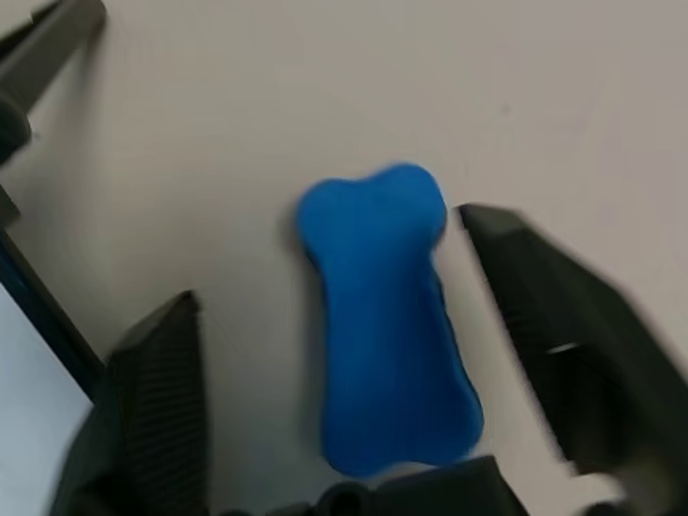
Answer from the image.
Depth reading at pixel x=633, y=10?
=> 5.9 inches
Measure how far pixel x=633, y=10 and pixel x=684, y=116 are from each other.
=> 1.1 inches
What's the straight distance from pixel x=323, y=2 over to pixel x=475, y=40?
=> 1.5 inches
How distant is pixel x=620, y=250 from pixel x=436, y=121?
=> 2.1 inches
Find the depth of pixel x=475, y=40.
=> 5.9 inches
Can you tell how far pixel x=323, y=2 is from the camera?
=> 5.9 inches
Camera distance of pixel x=634, y=140?
=> 6.0 inches
What's the z-distance of pixel x=684, y=116 from the camera?
=> 6.0 inches
